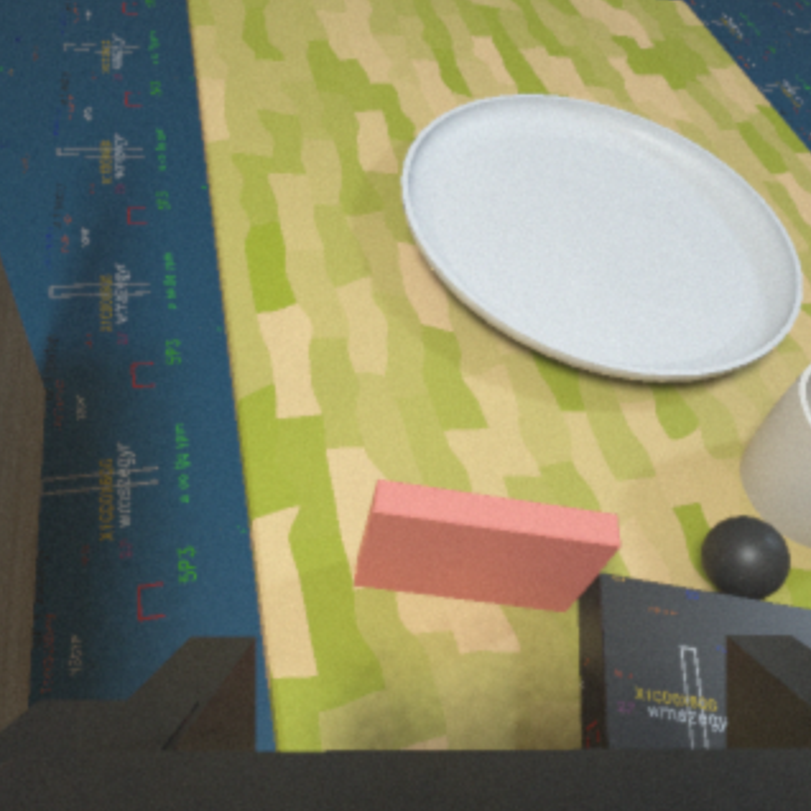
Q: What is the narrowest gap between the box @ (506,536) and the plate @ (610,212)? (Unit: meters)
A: 0.121m
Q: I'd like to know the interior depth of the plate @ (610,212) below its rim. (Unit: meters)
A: 0.019m
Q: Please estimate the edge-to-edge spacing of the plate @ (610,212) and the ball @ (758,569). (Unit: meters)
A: 0.087m
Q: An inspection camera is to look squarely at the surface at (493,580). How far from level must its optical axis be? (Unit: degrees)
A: 0°
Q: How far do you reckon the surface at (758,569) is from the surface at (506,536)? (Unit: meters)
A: 0.129m
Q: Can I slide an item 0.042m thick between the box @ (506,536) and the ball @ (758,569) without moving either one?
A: yes
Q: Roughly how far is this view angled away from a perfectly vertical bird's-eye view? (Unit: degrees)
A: 38°
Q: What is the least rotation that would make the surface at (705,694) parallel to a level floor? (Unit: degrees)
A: 0°
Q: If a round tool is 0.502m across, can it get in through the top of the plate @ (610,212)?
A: no
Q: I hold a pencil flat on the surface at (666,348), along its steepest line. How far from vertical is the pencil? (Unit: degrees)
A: 90°
